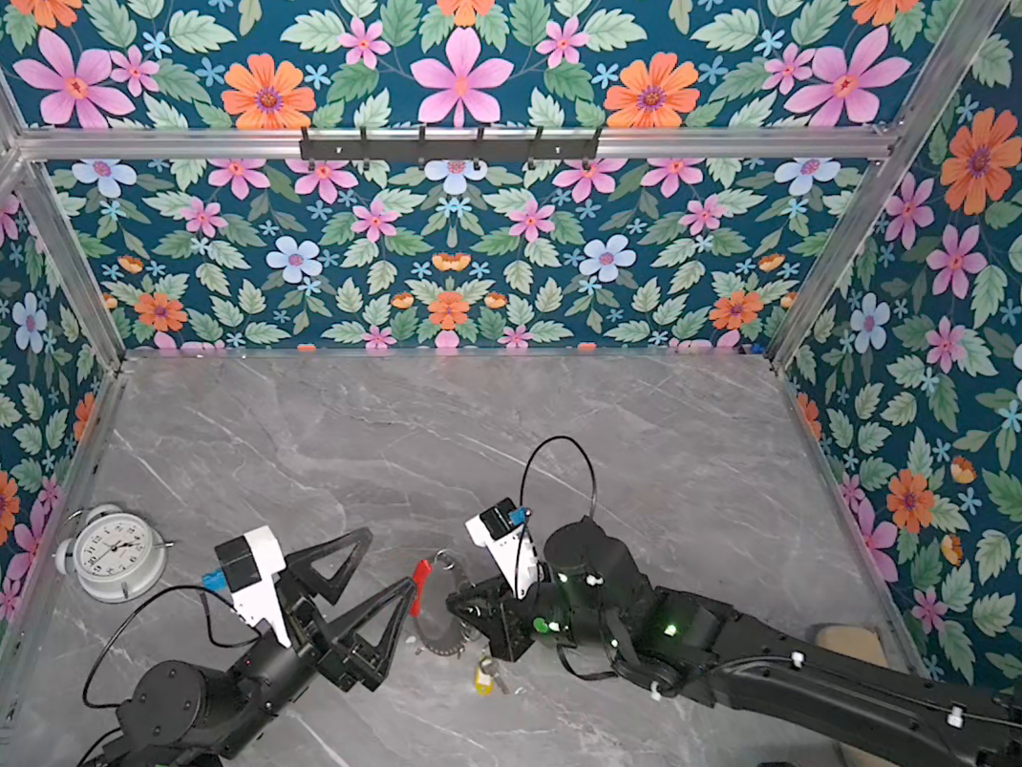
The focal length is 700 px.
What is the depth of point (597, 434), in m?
1.13
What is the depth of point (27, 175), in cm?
95.9
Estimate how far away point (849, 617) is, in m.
0.94
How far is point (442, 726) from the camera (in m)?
0.84
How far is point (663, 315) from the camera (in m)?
1.22
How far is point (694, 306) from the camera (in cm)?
120.1
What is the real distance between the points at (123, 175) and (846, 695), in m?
1.03
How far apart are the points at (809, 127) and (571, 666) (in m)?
0.79
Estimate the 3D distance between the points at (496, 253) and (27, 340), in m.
0.72
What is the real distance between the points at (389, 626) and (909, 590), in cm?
81.6
